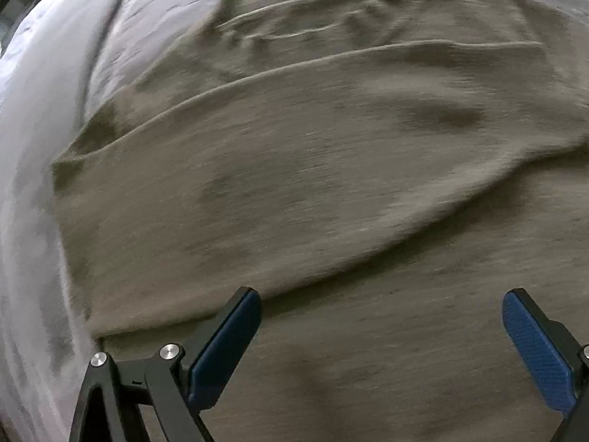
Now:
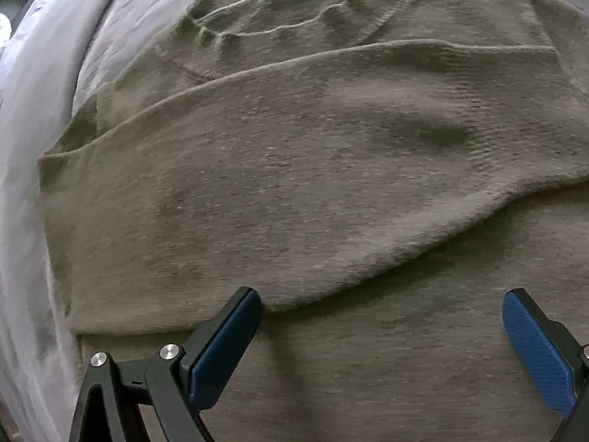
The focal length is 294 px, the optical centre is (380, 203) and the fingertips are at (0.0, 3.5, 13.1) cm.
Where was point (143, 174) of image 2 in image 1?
[179, 164]
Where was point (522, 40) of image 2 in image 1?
[514, 38]
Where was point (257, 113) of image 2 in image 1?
[296, 104]
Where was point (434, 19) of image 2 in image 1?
[440, 23]
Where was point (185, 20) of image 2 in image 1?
[209, 25]
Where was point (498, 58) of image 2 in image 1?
[496, 53]
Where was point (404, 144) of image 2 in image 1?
[427, 125]
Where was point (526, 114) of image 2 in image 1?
[523, 98]
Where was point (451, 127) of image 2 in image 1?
[464, 110]
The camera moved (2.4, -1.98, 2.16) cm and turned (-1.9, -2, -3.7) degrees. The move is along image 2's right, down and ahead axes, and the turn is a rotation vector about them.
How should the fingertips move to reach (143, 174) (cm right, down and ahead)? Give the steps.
In image 1: (179, 164)
Lens distortion: too large to triangulate
Depth by eye ≈ 13.6 cm
Right of the camera ≈ -14.5 cm
Down from the camera ≈ -1.8 cm
Offset = (right, down, depth) - fingertips = (-14.5, -1.8, 13.6) - (0.0, 3.5, 13.1) = (-14.5, -5.3, 0.5) cm
Would the fingertips close on that exact spot? no
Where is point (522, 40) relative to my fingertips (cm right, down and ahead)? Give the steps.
In image 1: (514, 38)
Lens distortion: too large to triangulate
Depth by eye ≈ 14.7 cm
Right of the camera ≈ 8.9 cm
Down from the camera ≈ -10.2 cm
Offset = (right, down, depth) - fingertips = (8.9, -10.2, 14.7) - (0.0, 3.5, 13.1) = (8.9, -13.7, 1.6) cm
Would the fingertips close on that exact spot? no
